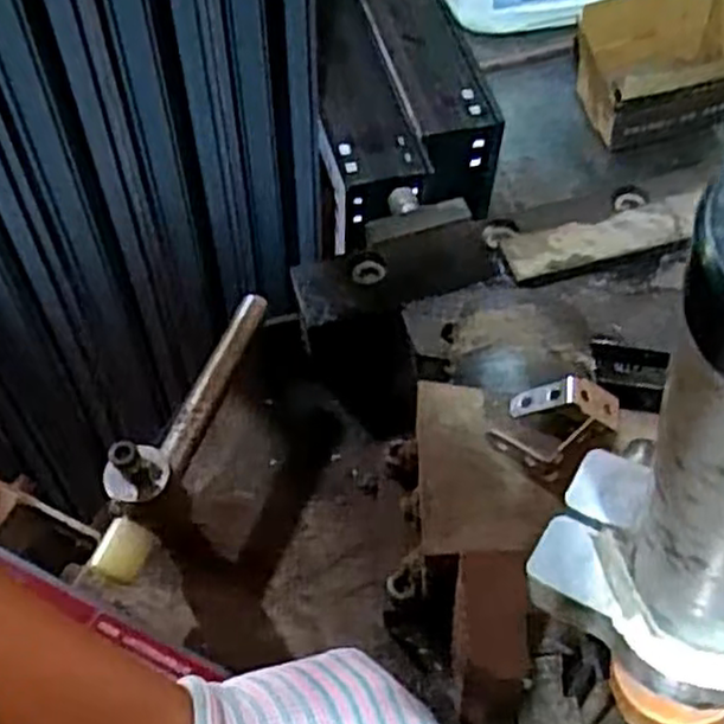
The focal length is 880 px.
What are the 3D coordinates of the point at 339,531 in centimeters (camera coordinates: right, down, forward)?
(-1.1, 8.9, 45.5)

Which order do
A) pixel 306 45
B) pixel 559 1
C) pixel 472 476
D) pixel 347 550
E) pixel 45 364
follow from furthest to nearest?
pixel 559 1 → pixel 45 364 → pixel 306 45 → pixel 347 550 → pixel 472 476

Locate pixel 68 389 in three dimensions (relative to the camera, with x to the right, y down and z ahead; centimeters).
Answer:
(-24.7, 2.6, 77.1)

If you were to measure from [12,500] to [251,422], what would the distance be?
132 mm

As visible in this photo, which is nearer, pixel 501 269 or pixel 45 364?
pixel 501 269

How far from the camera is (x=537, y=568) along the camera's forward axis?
0.21 metres

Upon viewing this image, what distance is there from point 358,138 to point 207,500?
1.080 feet

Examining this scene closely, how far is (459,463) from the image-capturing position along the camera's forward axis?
1.208 feet

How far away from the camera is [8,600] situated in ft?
0.96

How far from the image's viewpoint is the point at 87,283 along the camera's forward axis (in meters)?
0.74

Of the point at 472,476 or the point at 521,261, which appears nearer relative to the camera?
the point at 472,476

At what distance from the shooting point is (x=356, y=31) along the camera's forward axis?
820mm

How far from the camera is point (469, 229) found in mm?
505

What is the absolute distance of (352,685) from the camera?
30.7 cm

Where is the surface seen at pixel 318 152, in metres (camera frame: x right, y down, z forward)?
(-0.031, -0.157, 0.703)

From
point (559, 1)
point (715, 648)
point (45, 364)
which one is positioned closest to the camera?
point (715, 648)

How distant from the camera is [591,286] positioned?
18.59 inches

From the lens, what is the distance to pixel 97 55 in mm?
622

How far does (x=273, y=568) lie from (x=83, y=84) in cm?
36.9

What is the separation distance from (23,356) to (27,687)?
51.3cm

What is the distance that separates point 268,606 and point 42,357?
1.316 ft

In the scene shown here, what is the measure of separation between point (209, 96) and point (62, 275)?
7.55 inches

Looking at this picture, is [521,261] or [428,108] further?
[428,108]
